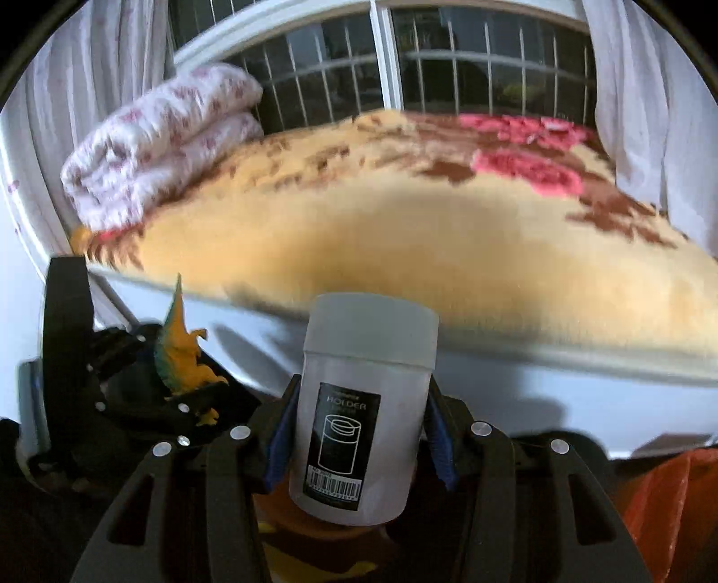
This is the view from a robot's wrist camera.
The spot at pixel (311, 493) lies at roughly 7 cm from the camera.
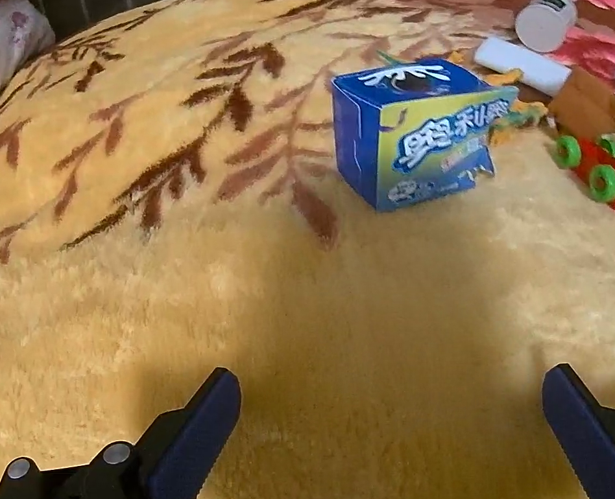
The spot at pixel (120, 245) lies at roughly 19 cm from the camera.
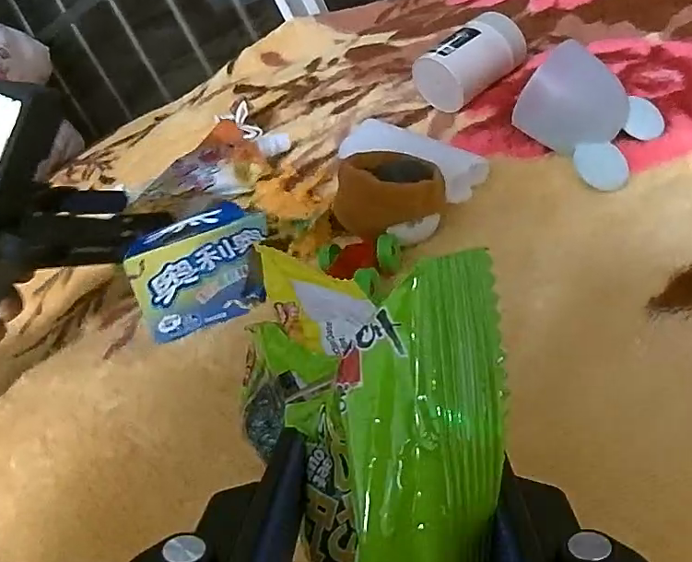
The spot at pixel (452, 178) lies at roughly 30 cm from the camera.
